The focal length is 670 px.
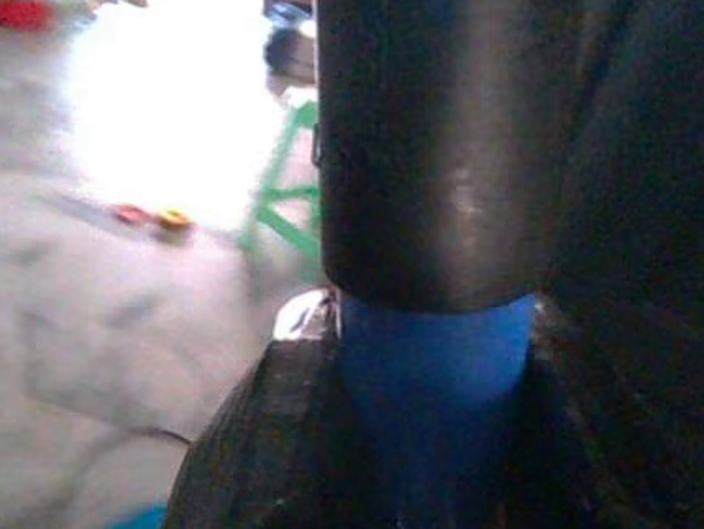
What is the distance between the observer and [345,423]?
70 millimetres

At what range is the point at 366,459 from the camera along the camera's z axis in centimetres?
7.3

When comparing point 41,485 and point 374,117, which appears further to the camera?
point 41,485

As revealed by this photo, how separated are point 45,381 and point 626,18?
3.244ft

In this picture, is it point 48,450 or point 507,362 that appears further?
point 48,450

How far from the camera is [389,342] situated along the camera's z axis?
0.215ft

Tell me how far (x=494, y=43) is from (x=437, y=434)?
1.52 inches

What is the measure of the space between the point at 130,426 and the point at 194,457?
1074 mm

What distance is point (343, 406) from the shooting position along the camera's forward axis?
70 millimetres

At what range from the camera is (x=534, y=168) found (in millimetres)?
62

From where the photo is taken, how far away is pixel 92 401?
3.553ft

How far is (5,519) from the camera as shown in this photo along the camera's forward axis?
872mm

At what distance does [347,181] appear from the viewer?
0.206 feet

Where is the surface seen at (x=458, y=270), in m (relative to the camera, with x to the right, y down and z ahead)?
(0.010, 0.001, 0.061)

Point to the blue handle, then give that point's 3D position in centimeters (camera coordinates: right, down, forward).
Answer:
(434,429), at (0.8, 1.7, 6.9)

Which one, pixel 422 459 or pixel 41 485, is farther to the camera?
pixel 41 485

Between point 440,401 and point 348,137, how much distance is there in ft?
0.090

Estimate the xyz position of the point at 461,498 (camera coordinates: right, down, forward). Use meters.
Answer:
(0.012, 0.026, 0.074)
